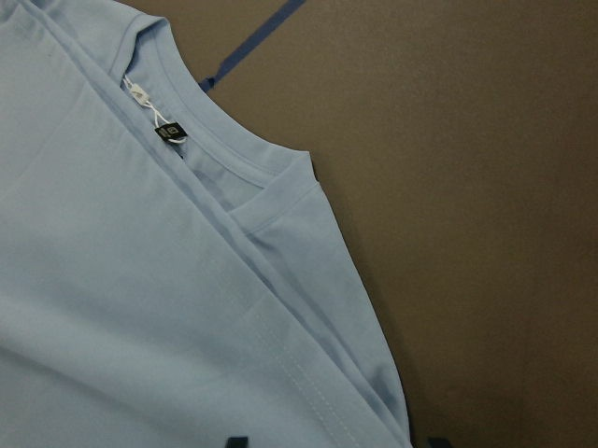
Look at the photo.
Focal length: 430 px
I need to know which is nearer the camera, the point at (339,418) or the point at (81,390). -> the point at (339,418)
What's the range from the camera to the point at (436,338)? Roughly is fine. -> 18 cm
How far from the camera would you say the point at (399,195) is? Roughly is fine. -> 20 cm
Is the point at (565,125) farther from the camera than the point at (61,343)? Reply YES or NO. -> NO
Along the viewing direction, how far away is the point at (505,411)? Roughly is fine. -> 17 cm
